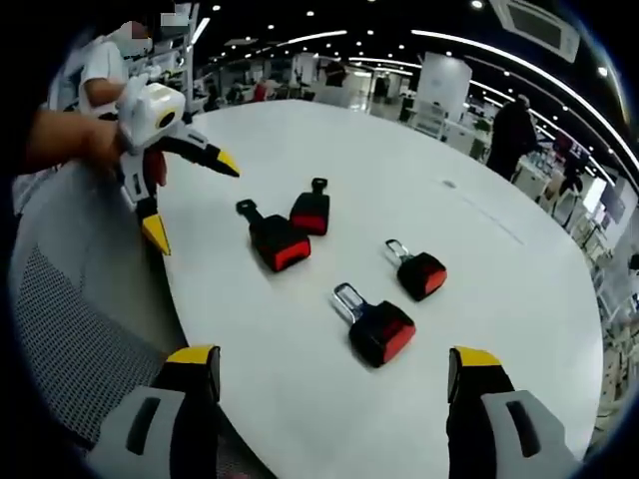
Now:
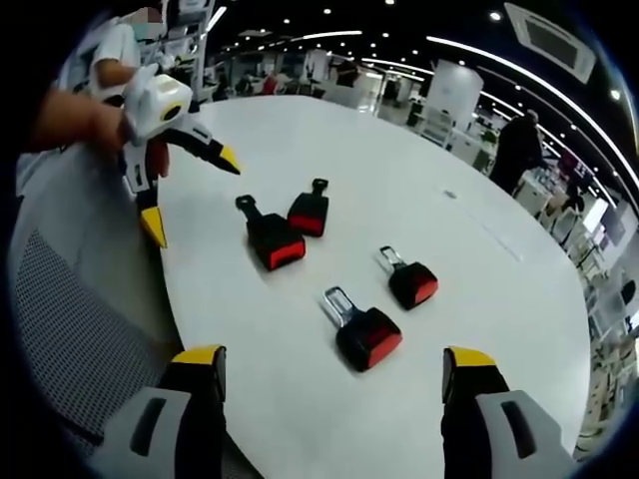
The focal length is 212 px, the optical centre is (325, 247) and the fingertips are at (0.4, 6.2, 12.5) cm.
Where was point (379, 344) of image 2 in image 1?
[394, 338]
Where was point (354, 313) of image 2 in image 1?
[366, 308]
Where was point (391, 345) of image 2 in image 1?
[405, 338]
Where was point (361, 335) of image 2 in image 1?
[375, 329]
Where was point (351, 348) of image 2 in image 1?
[365, 344]
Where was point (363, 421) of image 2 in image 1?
[382, 417]
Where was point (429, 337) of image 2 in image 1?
[442, 328]
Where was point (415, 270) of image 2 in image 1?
[423, 261]
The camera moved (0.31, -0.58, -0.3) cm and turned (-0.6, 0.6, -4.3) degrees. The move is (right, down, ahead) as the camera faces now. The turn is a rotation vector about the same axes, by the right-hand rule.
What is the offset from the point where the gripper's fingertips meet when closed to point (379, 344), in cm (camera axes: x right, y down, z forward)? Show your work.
In image 1: (394, 338)
Lens distortion: small
Without the rotation = (394, 338) rotated by (0.6, -0.6, 4.3) degrees = (384, 340)
Shift in x = 384 − 379 = 5 px, too small to triangulate
Depth ≈ 17.4 cm
Right of the camera ≈ 5.0 cm
Down from the camera ≈ 8.9 cm
Offset = (right, down, depth) − fingertips = (5.0, 8.9, 17.4) − (0.4, 6.2, 12.5) = (4.6, 2.7, 4.9) cm
Would closing now pinch that exact spot? no
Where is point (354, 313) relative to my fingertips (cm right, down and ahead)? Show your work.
In image 1: (366, 308)
Lens distortion: small
Without the rotation = (366, 308) rotated by (0.6, -0.6, 4.3) degrees = (359, 308)
Shift in x = 359 − 354 = 5 px, too small to triangulate
Depth ≈ 21.2 cm
Right of the camera ≈ 3.1 cm
Down from the camera ≈ 6.9 cm
Offset = (right, down, depth) − fingertips = (3.1, 6.9, 21.2) − (0.4, 6.2, 12.5) = (2.7, 0.7, 8.7) cm
Would closing now pinch that exact spot? no
